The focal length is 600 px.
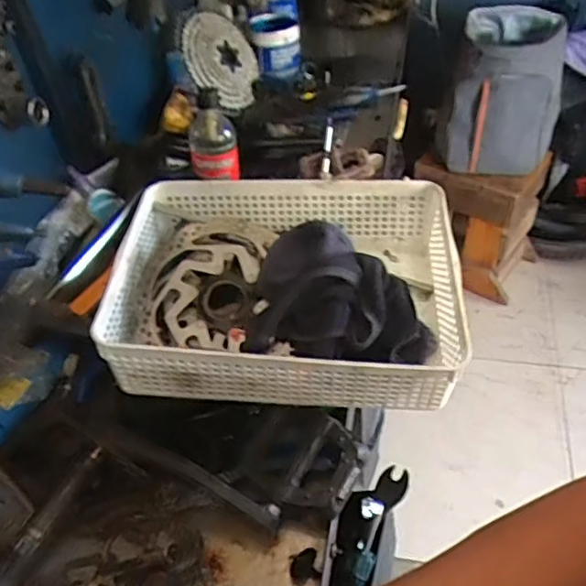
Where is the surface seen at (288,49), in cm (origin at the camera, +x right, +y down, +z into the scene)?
(-0.8, -46.3, 115.0)

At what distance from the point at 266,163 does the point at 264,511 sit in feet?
1.848

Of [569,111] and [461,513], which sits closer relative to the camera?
[461,513]

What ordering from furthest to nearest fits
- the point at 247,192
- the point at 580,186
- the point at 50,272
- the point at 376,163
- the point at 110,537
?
the point at 580,186 > the point at 376,163 > the point at 50,272 > the point at 247,192 > the point at 110,537

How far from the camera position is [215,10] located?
3.715ft

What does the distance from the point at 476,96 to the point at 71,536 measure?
134.4 cm

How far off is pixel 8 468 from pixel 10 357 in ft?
0.408

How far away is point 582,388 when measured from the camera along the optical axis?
1612 mm

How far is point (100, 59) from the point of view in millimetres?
874

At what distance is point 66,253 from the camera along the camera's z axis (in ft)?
2.651

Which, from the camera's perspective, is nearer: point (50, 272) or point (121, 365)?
point (121, 365)

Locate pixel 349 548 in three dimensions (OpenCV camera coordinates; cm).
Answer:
(6.3, 28.5, 67.1)

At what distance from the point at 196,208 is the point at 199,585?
392 millimetres

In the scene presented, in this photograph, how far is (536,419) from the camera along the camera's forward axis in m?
1.564

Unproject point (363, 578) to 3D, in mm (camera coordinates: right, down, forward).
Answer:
(74, 303, 640)

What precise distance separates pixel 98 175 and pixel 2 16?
0.797 feet

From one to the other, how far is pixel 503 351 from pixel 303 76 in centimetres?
100.2

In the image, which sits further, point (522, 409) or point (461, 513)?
point (522, 409)

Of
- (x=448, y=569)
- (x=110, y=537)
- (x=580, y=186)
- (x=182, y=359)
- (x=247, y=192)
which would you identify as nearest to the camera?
(x=448, y=569)

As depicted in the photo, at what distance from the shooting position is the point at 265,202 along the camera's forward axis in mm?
681

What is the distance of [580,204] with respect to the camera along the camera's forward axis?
203.8cm

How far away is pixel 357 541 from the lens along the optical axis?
67.5 cm

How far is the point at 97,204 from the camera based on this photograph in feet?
2.752
